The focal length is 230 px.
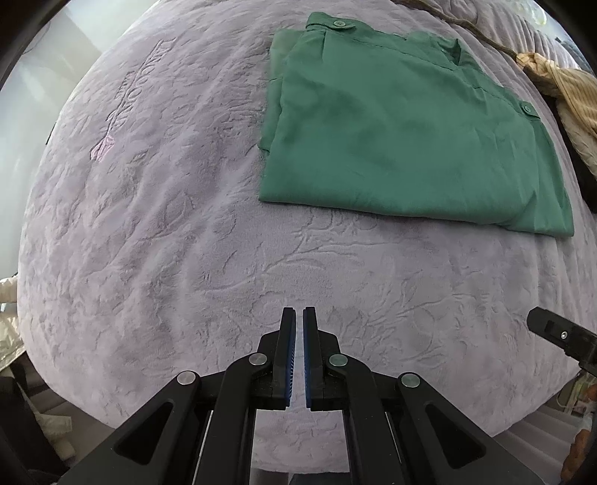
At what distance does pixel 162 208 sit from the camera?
0.243 metres

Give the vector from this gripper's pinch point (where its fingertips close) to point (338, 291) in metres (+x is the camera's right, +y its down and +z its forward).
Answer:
(0.039, 0.005, 0.097)

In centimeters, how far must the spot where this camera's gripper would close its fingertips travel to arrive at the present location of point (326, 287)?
10.0

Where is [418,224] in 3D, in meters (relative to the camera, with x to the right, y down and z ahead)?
(0.137, -0.033, 0.238)

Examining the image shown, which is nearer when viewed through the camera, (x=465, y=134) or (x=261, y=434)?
(x=261, y=434)

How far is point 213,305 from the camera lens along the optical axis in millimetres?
230

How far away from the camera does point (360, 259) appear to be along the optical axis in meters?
0.232

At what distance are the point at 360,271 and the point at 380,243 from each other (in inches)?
1.50

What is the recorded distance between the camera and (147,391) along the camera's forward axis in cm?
19.9

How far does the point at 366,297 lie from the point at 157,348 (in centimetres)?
24.6

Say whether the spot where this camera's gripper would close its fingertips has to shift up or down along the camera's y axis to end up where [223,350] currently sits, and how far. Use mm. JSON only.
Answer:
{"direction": "down", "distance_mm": 67}

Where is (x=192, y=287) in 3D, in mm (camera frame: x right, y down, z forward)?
(-118, 38, 232)

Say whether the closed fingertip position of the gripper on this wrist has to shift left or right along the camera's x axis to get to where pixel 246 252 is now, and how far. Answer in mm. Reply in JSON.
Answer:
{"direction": "left", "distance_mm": 55}

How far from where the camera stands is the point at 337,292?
227 millimetres

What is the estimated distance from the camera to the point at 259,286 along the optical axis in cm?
23.3

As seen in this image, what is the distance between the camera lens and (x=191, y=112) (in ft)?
0.826

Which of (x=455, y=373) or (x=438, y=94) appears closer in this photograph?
(x=455, y=373)

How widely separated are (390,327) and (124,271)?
0.329m

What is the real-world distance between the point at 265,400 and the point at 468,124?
16.66 inches

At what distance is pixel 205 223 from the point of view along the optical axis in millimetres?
241

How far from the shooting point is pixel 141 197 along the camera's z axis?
9.59 inches

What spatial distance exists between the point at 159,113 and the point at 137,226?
179mm

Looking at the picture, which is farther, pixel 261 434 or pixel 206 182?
pixel 206 182

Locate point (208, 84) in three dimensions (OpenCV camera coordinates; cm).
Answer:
(-13.7, -25.2, 25.5)

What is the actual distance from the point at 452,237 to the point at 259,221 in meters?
0.231
